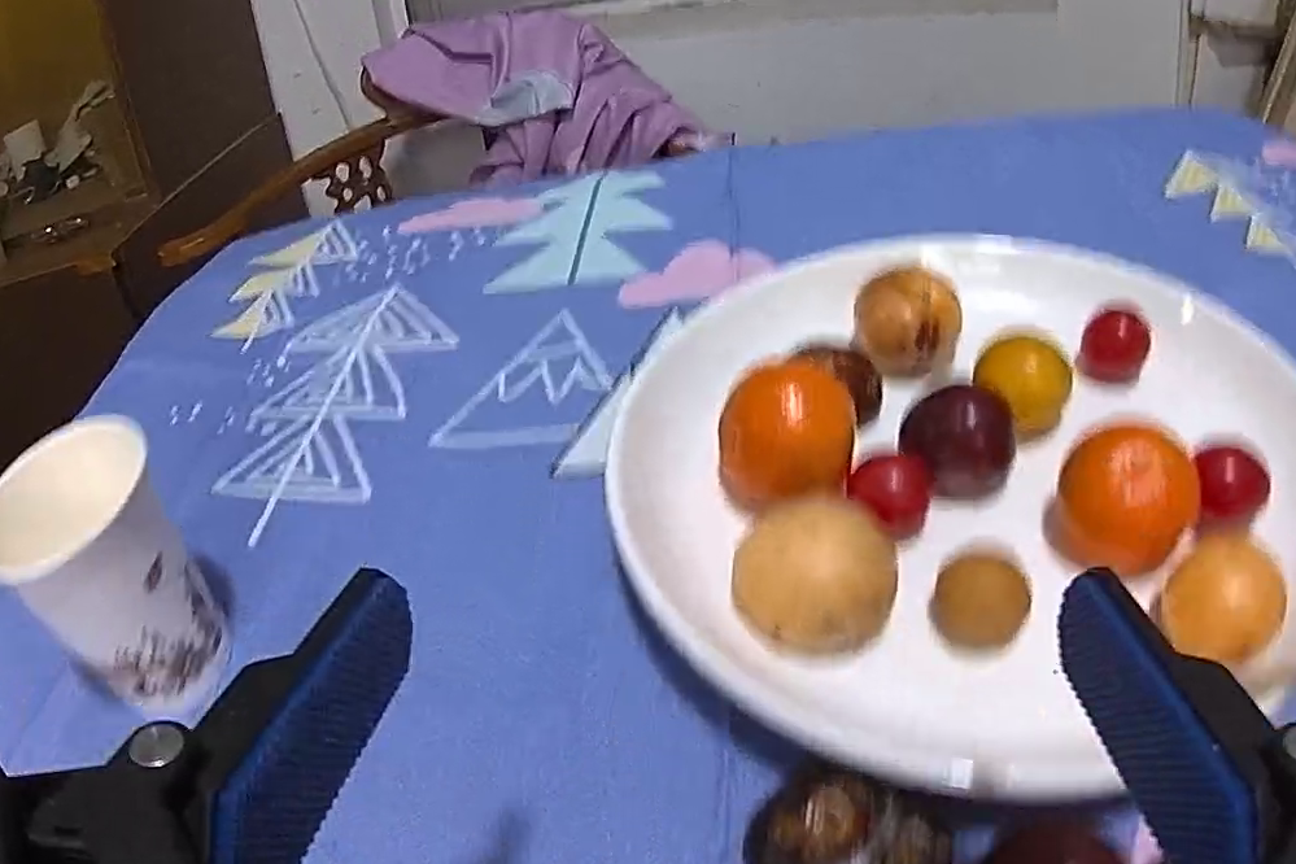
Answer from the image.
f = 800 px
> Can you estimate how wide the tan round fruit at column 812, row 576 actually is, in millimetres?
about 45 millimetres
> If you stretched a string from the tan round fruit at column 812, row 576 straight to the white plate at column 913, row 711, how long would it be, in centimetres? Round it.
about 5 centimetres
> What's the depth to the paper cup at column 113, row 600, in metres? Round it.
about 0.17 metres
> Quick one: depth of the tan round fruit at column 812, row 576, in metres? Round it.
about 0.20 metres
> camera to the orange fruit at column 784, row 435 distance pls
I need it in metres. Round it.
about 0.24 metres
